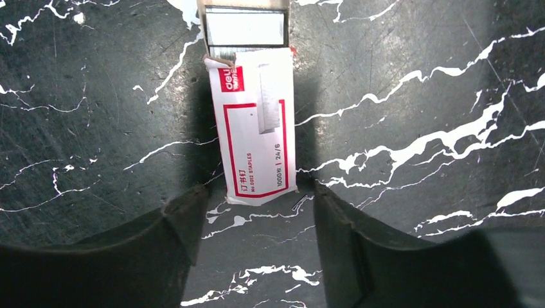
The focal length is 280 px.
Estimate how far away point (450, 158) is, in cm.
15.4
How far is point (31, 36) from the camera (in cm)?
12.0
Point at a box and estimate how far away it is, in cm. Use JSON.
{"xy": [252, 79], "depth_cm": 10.8}
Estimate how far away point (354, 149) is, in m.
0.15
